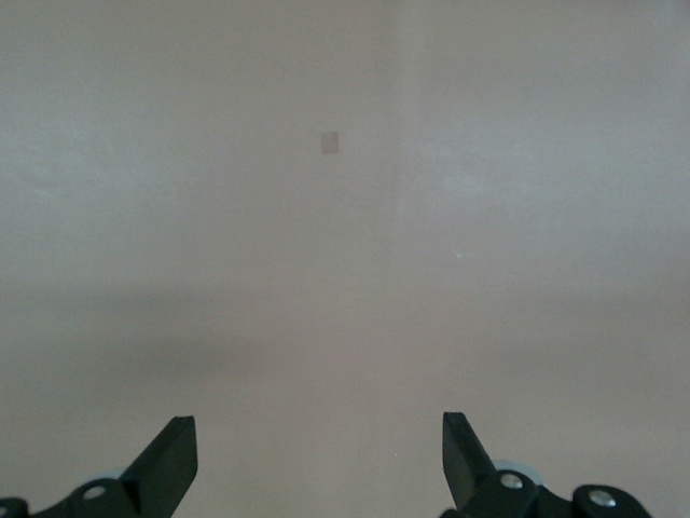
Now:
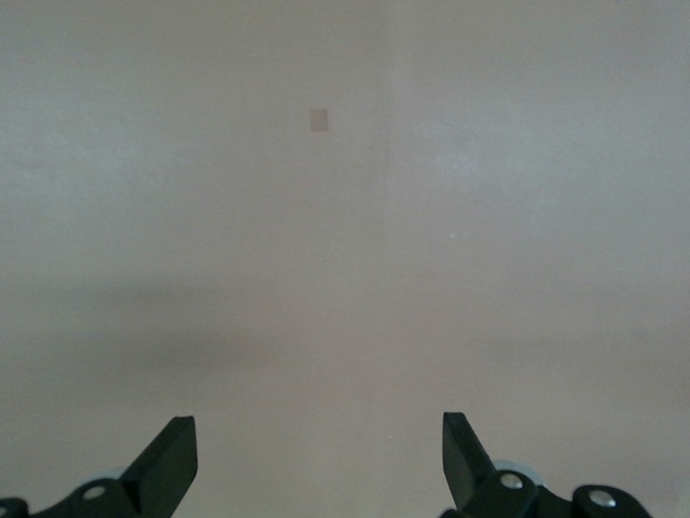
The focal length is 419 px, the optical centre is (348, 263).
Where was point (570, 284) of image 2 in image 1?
[574, 304]
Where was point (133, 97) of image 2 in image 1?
[149, 119]
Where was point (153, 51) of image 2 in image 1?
[170, 74]
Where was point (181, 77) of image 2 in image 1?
[197, 99]
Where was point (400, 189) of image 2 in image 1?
[408, 210]
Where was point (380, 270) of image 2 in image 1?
[387, 289]
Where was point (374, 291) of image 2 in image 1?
[382, 310]
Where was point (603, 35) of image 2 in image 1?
[604, 64]
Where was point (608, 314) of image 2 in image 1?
[611, 334]
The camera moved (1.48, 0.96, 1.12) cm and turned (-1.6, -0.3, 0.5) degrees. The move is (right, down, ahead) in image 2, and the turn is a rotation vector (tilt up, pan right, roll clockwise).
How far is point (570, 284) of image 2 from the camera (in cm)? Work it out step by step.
Same point in image 1: (574, 304)
Lens distortion: small
Without the rotation = (574, 304) rotated by (1.6, 0.3, -0.5) degrees = (577, 290)
Shift in x = 577 - 570 = 7 px, too small to triangulate
Estimated depth ≈ 61.9 cm
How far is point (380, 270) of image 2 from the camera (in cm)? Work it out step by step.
Same point in image 1: (387, 289)
Lens distortion: small
Without the rotation = (387, 289) rotated by (1.6, 0.3, -0.5) degrees = (389, 277)
Shift in x = 389 - 380 = 9 px, too small to triangulate
Estimated depth ≈ 59.8 cm
